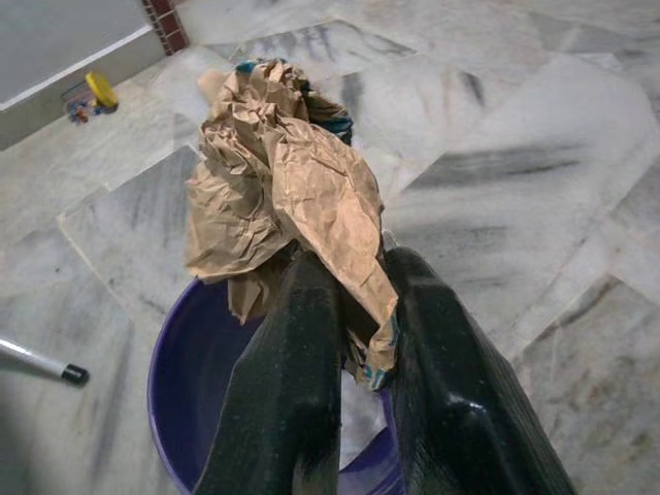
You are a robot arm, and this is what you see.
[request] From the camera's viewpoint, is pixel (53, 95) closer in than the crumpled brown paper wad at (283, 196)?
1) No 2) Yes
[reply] 1)
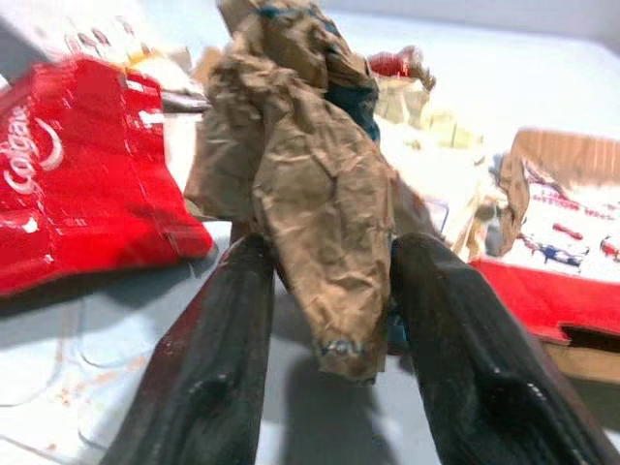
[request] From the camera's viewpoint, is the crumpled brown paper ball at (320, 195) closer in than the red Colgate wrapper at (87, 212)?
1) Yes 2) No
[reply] 1)
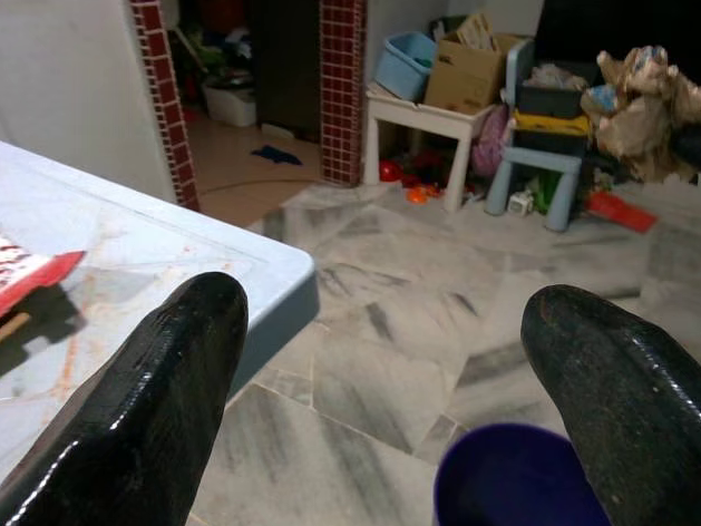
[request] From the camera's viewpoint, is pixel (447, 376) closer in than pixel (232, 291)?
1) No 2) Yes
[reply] 1)
